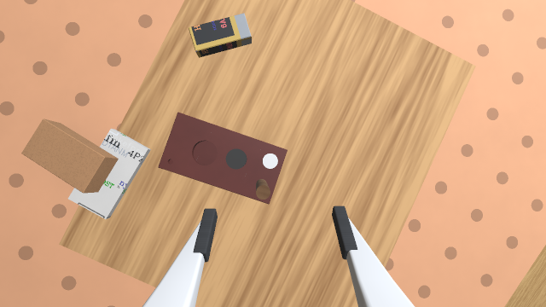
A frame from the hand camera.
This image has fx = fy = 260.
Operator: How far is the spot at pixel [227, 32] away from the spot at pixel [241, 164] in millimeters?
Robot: Roughly 150 mm
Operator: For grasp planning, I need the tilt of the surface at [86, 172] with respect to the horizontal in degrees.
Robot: Roughly 9°
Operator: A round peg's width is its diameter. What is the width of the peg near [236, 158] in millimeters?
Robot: Roughly 22 mm
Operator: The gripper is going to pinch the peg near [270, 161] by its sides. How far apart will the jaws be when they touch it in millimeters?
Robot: Roughly 17 mm
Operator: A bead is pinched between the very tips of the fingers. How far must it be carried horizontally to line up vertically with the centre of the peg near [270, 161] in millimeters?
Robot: Roughly 27 mm
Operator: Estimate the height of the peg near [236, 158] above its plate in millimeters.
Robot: Roughly 12 mm
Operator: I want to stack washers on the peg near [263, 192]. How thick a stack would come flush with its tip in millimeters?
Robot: Roughly 69 mm
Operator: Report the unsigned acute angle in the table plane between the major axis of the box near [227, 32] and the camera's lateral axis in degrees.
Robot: Roughly 17°
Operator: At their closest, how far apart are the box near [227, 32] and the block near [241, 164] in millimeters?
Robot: Roughly 71 mm
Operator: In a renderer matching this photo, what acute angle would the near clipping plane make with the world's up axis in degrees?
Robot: Roughly 86°
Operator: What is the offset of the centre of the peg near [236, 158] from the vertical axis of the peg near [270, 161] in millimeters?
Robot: Roughly 37 mm
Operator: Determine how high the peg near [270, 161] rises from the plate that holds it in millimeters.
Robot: Roughly 6 mm
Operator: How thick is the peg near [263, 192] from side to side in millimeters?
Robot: Roughly 12 mm
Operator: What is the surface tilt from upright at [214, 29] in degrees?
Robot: Roughly 90°
